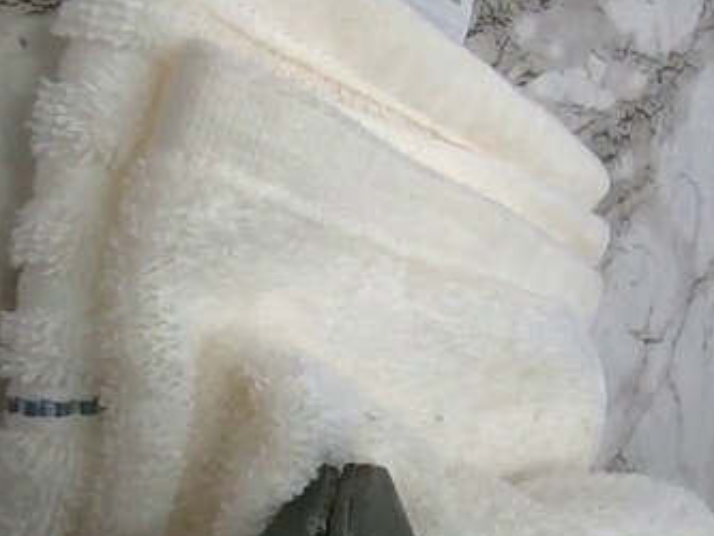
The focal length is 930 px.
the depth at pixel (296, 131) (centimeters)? Its depth is about 14.0 centimeters.
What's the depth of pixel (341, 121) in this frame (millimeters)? 147 millimeters.
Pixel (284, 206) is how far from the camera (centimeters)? Estimated at 14.3 centimeters.
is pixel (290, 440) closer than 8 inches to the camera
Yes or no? Yes.
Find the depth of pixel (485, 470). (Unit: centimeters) Roughly 17.2 centimeters from the viewpoint.
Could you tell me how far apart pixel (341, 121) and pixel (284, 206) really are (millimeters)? Roughly 16 millimeters.
